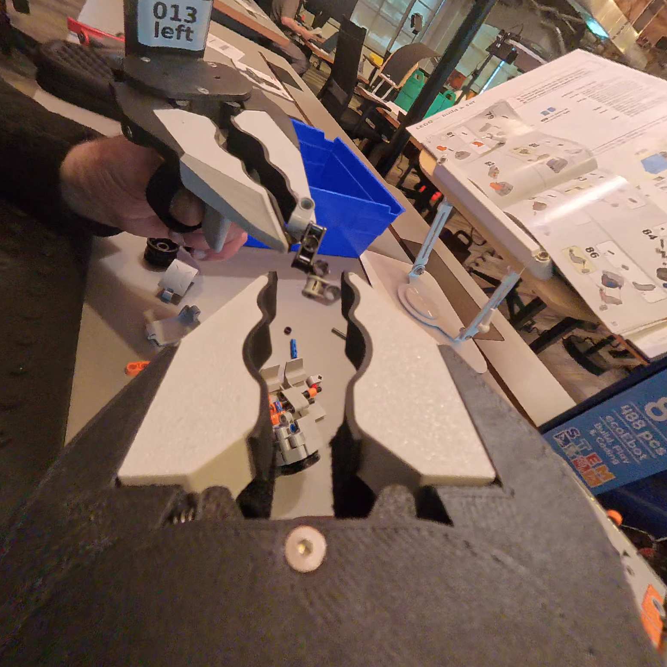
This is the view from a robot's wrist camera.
- Is the black beam located at x=310, y=244 less than 20 centimeters away from where the picture was taken? True or false?
- true
- In this picture, how far from the camera is the spot at pixel x=14, y=261? Use cm.
- 23.4 centimeters
- What's the depth of the open instruction book located at x=567, y=186 in this frame? Use cm.
- 39.4 centimeters
- The spot at pixel x=329, y=219 and the spot at pixel x=285, y=370: which one is nearer to the camera?
- the spot at pixel x=285, y=370
